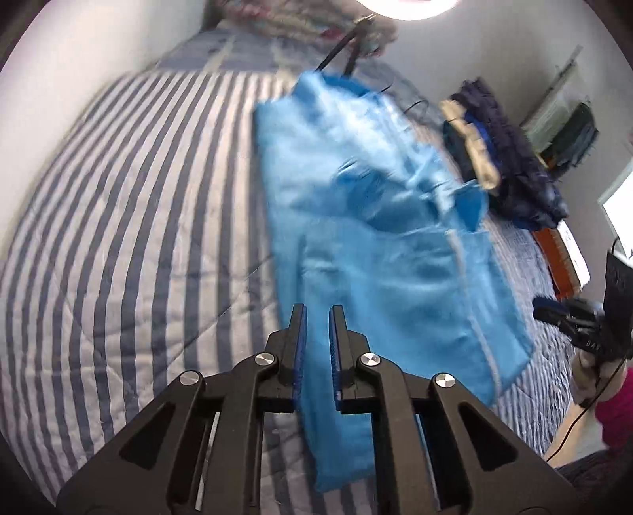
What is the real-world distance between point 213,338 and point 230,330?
0.013 m

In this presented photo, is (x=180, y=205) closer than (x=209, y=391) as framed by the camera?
No

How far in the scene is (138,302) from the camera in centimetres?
12.6

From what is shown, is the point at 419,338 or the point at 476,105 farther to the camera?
the point at 476,105

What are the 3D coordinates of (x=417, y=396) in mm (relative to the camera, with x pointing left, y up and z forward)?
(-32, -45, 62)

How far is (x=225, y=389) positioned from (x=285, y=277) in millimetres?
108

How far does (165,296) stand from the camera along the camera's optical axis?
0.447 feet

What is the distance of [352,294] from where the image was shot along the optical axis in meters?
0.164

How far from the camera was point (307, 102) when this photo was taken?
306 mm

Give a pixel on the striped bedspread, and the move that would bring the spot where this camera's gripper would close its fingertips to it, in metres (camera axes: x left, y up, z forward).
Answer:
(138, 217), offset (0.142, 0.062, 0.023)

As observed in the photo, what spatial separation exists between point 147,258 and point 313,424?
15.7 cm

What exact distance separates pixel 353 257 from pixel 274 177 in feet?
0.325

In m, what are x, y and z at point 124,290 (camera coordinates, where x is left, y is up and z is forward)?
(0.131, -0.025, 0.125)

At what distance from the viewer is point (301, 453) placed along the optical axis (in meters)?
0.114

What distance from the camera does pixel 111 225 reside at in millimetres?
141

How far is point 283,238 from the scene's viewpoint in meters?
0.185

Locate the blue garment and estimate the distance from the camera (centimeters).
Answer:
(376,237), 20.5 centimeters

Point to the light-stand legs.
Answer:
(352,60)

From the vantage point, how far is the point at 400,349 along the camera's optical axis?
15.4 cm

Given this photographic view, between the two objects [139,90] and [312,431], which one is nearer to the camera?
[312,431]
